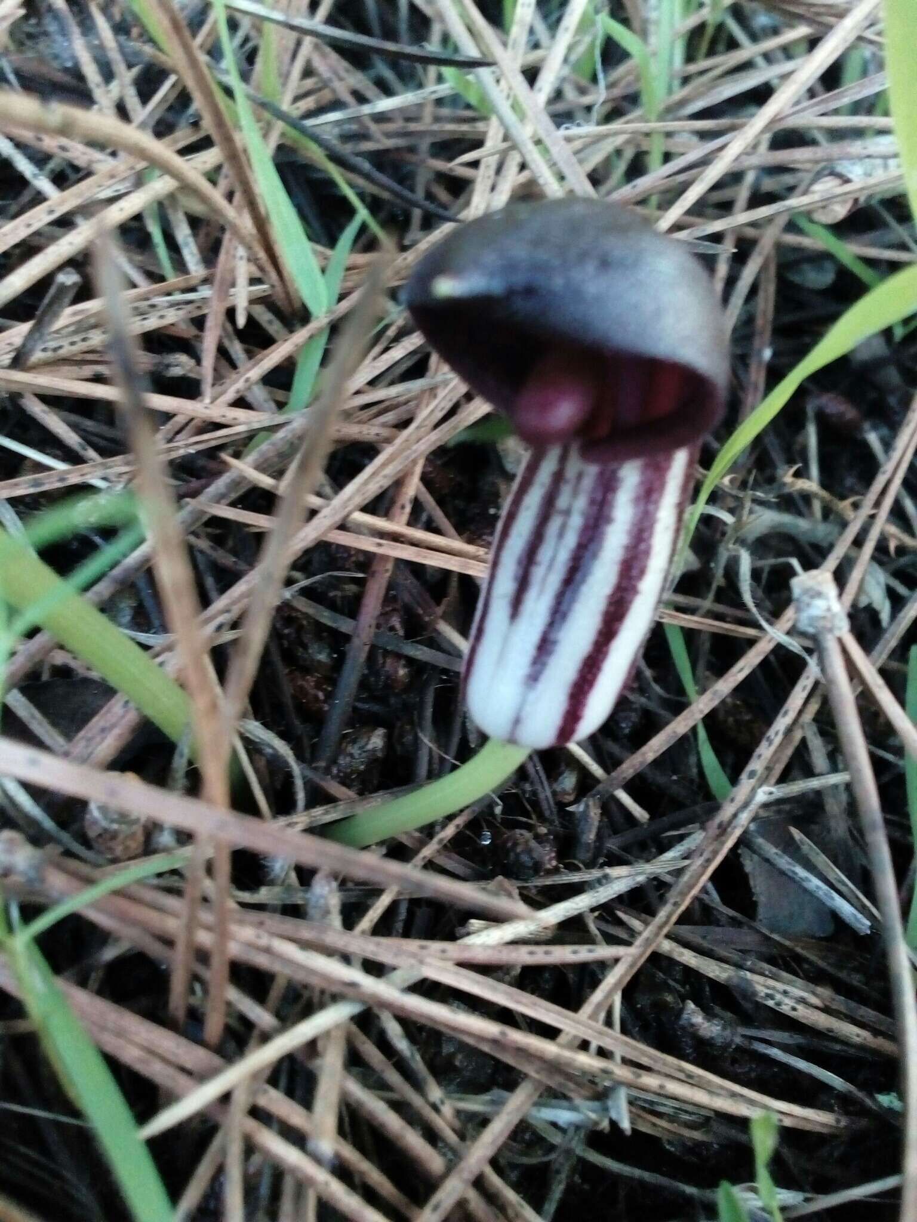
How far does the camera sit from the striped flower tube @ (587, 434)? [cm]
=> approximately 10.1 centimetres
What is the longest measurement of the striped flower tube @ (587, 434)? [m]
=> approximately 0.042 metres
